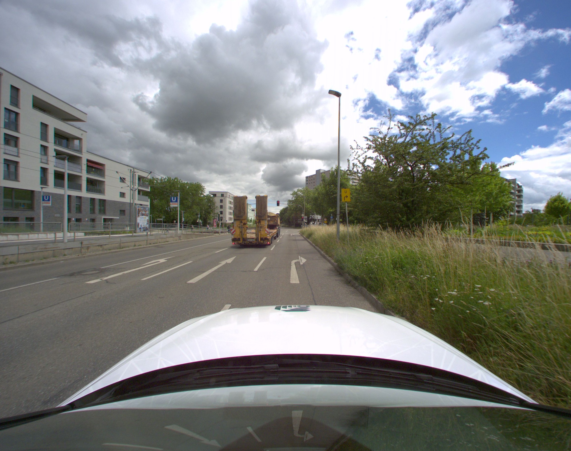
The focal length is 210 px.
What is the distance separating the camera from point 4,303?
447 centimetres

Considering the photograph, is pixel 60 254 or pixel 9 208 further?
pixel 9 208

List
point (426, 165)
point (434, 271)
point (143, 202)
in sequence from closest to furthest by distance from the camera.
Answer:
1. point (434, 271)
2. point (426, 165)
3. point (143, 202)

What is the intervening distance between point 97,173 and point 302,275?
150 ft

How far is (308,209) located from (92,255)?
6512 centimetres

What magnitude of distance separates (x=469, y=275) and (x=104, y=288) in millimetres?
7616

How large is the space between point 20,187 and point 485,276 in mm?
41878

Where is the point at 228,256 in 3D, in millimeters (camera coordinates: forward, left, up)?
(10502, 3008, -1574)

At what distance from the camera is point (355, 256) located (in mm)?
5764

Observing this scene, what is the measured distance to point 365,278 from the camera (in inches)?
182

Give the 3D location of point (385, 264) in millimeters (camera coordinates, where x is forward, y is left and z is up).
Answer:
(4581, -2068, -852)

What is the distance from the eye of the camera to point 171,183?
72617 millimetres

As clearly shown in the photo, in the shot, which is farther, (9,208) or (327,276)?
(9,208)

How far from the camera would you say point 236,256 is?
10.6 metres

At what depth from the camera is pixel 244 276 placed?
21.4 ft

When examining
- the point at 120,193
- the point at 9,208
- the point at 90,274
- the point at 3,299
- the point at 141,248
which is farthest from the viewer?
the point at 120,193

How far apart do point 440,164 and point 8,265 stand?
682 inches

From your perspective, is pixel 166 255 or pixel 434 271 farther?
pixel 166 255

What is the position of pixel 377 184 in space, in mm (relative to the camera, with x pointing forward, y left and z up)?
(11919, -4918, 2202)

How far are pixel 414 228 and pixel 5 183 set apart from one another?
41019 millimetres

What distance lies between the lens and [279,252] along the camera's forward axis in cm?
1185

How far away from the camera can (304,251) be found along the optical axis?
39.3 feet

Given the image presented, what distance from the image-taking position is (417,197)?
10.2 m
